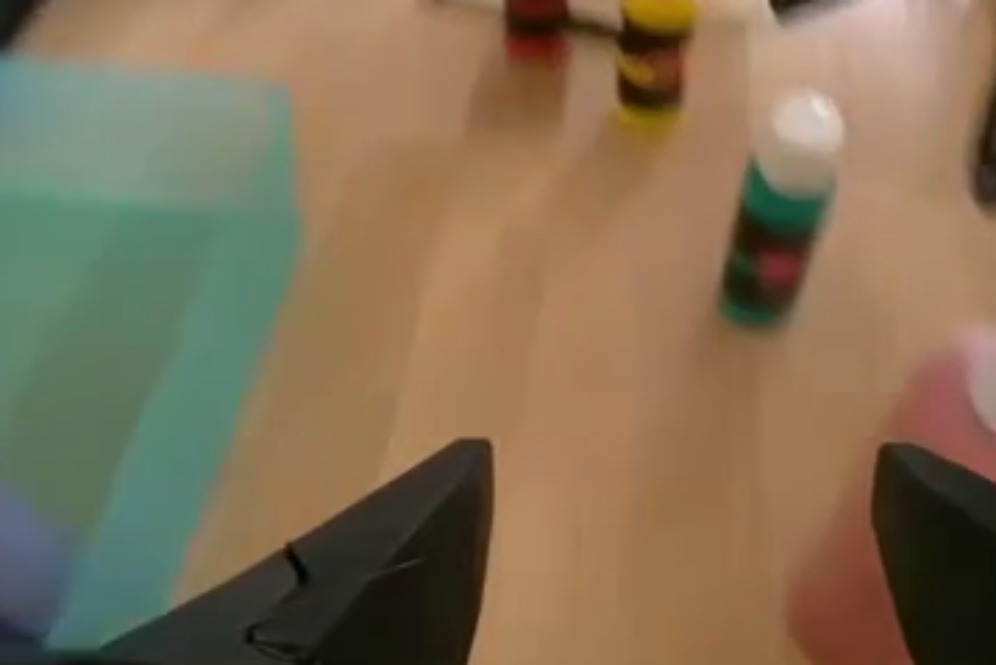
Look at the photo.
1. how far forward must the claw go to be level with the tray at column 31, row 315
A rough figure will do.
24 cm.
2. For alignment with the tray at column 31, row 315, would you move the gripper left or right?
Left.
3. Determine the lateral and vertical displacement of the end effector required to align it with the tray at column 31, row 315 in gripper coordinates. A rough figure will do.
Left 24 cm and down 7 cm.
